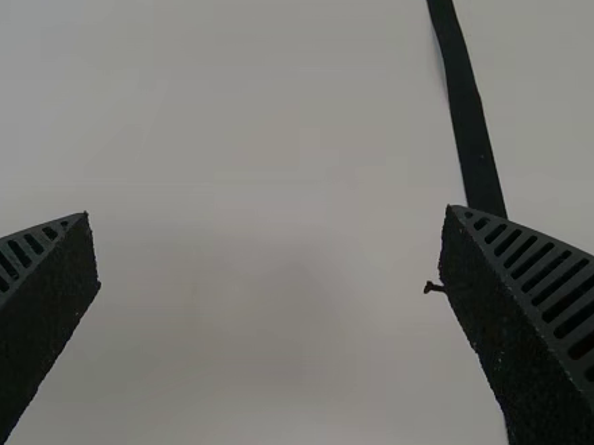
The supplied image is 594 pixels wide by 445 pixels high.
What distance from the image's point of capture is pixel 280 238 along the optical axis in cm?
33.1

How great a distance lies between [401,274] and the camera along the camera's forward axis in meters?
0.31

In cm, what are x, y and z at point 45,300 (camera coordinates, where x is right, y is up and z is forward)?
(-4.7, -1.5, 9.9)

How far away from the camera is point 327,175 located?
362 mm

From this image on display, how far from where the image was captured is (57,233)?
0.11m

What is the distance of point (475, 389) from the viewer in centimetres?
27.1

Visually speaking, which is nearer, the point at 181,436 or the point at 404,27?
the point at 181,436

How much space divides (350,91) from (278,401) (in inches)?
9.79

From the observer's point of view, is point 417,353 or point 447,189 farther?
point 447,189

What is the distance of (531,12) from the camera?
1.568 feet

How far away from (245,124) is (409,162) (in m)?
0.12

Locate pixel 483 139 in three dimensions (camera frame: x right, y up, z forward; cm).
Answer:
(13.5, 6.0, 38.1)

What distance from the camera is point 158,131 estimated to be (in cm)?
39.0

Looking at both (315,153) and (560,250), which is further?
(315,153)

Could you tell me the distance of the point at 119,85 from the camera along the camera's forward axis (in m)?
0.42

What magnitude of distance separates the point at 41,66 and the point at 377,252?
12.60 inches

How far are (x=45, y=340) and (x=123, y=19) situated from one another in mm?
444

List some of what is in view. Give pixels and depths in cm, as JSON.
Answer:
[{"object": "black strip", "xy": [469, 109], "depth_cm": 39.9}]
